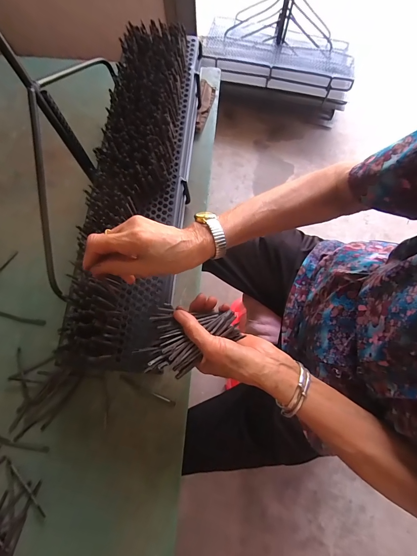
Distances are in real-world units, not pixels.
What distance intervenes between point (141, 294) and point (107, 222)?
0.375ft

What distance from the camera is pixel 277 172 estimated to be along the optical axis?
130.2 centimetres

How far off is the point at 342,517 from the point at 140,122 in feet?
4.037

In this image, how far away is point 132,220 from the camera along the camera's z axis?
0.316 meters

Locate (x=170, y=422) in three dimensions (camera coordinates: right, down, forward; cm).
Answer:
(-5.7, 22.0, 44.2)

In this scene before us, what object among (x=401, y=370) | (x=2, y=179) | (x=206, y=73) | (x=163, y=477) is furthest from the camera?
(x=206, y=73)

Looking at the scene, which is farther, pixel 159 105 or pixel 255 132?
pixel 255 132

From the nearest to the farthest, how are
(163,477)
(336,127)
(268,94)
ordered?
(163,477)
(268,94)
(336,127)

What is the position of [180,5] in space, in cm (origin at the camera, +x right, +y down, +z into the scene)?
(-11.8, -114.7, 121.4)

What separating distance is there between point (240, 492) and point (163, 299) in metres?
0.858

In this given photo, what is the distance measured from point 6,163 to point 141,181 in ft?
1.091

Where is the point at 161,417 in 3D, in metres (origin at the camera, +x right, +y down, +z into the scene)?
(-0.073, 0.214, 0.446)

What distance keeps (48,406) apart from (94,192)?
33.8cm

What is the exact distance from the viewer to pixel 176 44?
0.502 meters

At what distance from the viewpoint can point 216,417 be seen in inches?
20.99

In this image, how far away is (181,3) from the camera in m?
1.210

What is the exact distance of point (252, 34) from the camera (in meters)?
1.207

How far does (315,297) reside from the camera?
0.479 m

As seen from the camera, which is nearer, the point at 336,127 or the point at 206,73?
the point at 206,73

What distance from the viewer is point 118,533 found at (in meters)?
0.407

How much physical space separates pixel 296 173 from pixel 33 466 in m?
1.322

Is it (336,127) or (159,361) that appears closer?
(159,361)

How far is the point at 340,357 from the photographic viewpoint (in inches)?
15.21
